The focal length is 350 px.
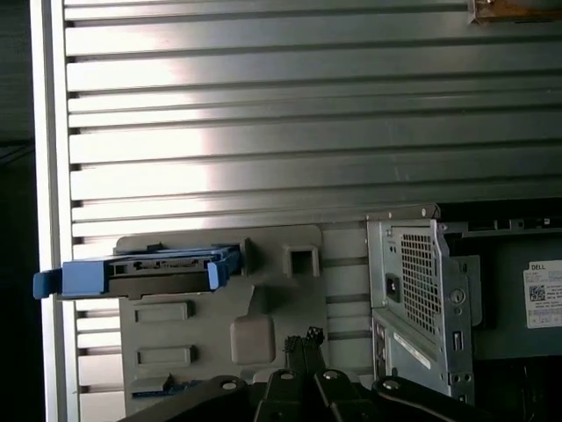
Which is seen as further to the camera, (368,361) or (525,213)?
(368,361)

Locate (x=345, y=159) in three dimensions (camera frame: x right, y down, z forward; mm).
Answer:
(70, -60, 378)

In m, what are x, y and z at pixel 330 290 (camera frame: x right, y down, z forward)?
(0.053, 0.081, 0.374)

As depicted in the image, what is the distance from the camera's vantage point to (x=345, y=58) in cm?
38.0

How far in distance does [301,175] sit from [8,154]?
3.829ft

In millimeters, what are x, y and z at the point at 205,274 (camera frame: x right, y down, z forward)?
(-48, 38, 219)

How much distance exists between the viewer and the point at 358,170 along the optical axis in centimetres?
37.8

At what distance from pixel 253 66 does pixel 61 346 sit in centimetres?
36.6

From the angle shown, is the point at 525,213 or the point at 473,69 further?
the point at 473,69

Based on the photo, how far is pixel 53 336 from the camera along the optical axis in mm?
365

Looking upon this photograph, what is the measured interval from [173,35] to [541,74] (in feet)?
1.346

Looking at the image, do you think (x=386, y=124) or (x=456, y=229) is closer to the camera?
(x=456, y=229)

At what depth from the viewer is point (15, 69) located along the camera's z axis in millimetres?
1169

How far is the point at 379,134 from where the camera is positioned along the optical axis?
1.243 feet

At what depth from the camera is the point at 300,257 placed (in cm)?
34.9

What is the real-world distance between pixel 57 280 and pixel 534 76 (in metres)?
0.495

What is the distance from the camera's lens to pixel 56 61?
0.374 meters

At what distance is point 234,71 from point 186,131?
8.4 centimetres

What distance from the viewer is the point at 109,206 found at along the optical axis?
0.373 m

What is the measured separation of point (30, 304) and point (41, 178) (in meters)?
1.027

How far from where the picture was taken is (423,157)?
0.379 m
